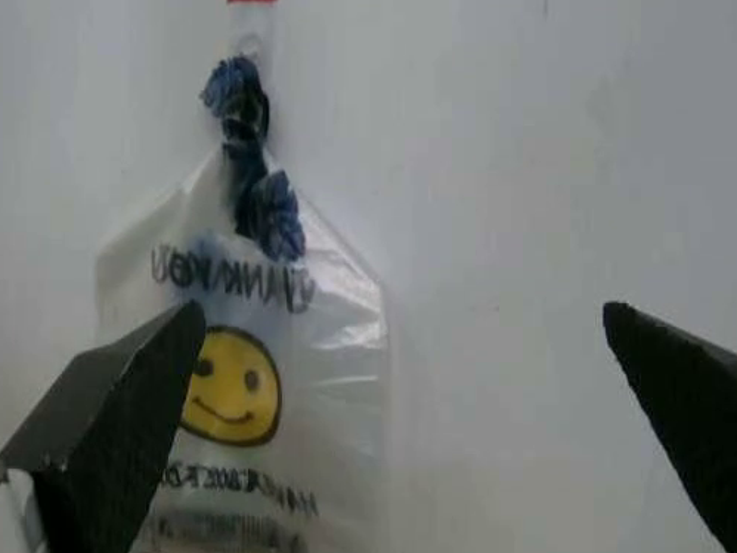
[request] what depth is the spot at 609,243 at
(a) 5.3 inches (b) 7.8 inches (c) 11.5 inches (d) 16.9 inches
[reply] d
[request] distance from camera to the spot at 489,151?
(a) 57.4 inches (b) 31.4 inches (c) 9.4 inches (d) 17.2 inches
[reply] d
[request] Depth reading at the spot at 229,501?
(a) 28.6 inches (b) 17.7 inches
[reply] b
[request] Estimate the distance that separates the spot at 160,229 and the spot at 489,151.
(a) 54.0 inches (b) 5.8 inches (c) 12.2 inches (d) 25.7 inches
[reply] c
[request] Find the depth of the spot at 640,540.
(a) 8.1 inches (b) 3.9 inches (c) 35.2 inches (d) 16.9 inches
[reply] d
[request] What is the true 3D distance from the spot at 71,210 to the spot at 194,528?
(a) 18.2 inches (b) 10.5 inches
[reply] b
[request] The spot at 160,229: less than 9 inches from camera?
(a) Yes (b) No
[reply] b
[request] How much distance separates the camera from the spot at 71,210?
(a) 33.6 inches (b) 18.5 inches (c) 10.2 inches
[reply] b
